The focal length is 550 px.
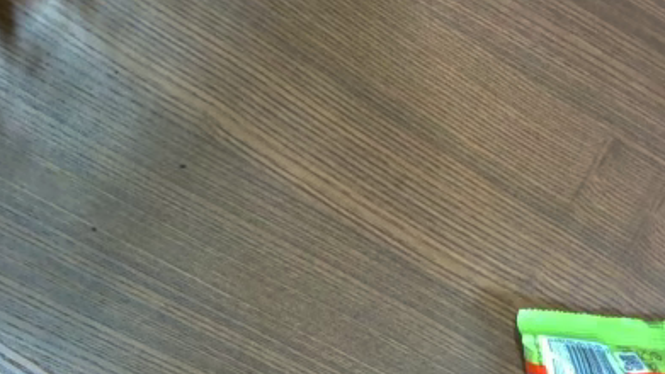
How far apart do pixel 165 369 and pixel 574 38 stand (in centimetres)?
24.1

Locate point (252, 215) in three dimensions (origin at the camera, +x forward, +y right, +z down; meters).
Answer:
(0.240, -0.035, 0.013)

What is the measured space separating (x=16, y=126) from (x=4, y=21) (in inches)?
1.79

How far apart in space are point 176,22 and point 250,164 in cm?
7.0

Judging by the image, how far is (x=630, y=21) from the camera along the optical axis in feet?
0.91

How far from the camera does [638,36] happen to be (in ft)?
0.91

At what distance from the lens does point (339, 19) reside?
0.26 metres

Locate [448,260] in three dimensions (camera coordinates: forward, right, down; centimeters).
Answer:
(25.2, 5.2, 3.4)

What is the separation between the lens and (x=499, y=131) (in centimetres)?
26.2

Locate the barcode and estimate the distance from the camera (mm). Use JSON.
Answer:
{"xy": [589, 361], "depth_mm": 254}

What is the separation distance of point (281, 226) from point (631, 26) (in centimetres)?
19.3

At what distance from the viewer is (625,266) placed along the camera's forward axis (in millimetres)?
266

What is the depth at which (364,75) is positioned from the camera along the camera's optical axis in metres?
0.25

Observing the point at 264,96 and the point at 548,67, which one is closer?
the point at 264,96

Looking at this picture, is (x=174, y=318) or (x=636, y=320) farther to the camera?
(x=636, y=320)

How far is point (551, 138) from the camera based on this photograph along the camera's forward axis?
26.6 cm

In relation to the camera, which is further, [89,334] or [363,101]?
[363,101]

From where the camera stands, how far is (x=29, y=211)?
22.6cm
